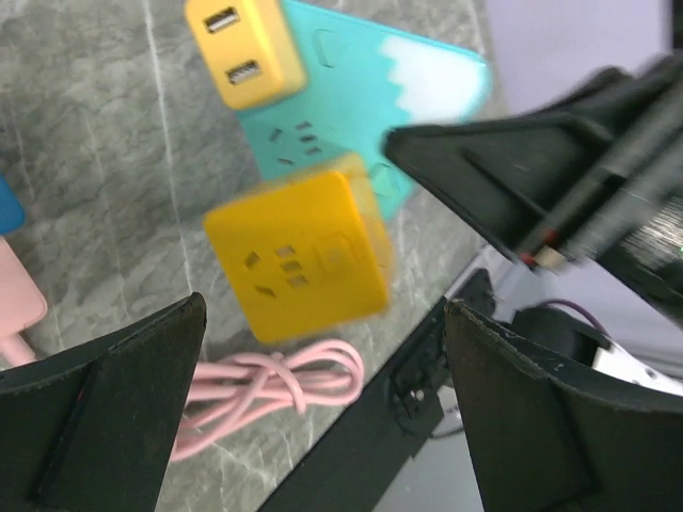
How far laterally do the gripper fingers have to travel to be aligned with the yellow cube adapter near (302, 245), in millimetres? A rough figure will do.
left by 8 millimetres
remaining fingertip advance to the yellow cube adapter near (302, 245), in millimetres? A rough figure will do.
21 millimetres
